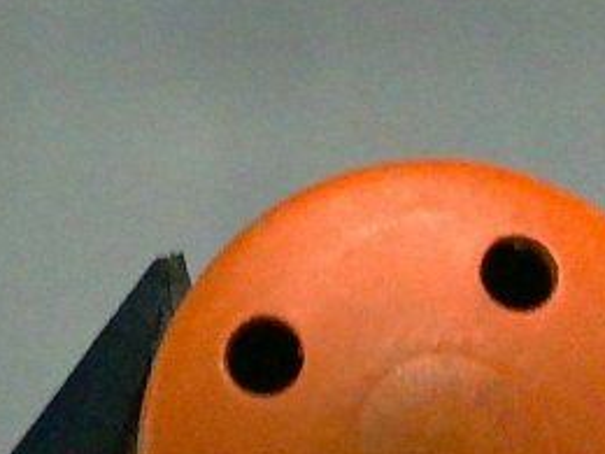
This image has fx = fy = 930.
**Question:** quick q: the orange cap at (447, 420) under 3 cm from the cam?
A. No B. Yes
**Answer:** A

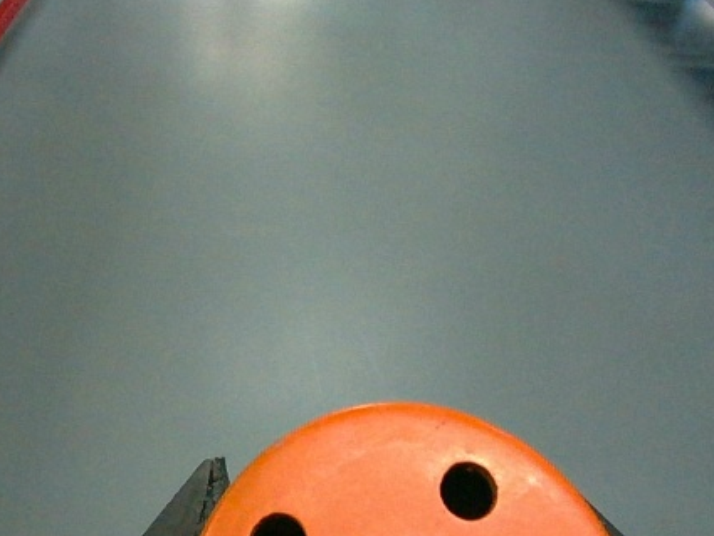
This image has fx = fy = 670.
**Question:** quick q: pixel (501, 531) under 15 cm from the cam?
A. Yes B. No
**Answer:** A

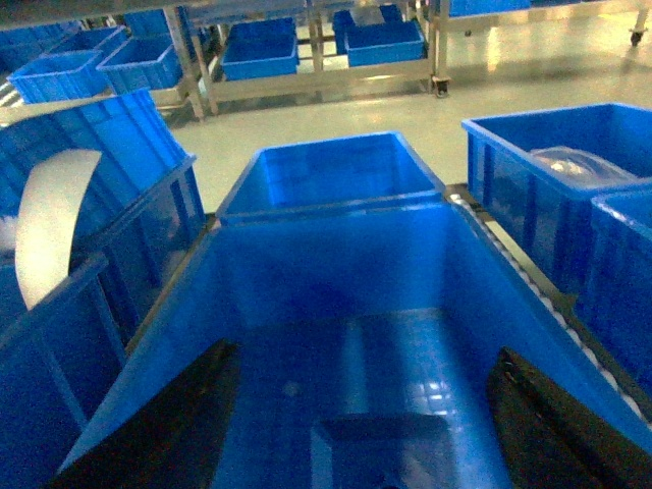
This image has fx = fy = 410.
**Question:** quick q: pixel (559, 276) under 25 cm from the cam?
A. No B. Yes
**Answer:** A

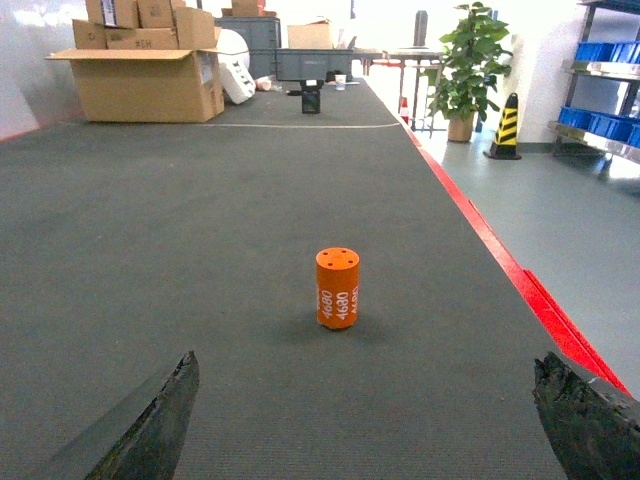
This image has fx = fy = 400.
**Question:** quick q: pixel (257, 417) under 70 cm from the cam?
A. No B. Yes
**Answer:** B

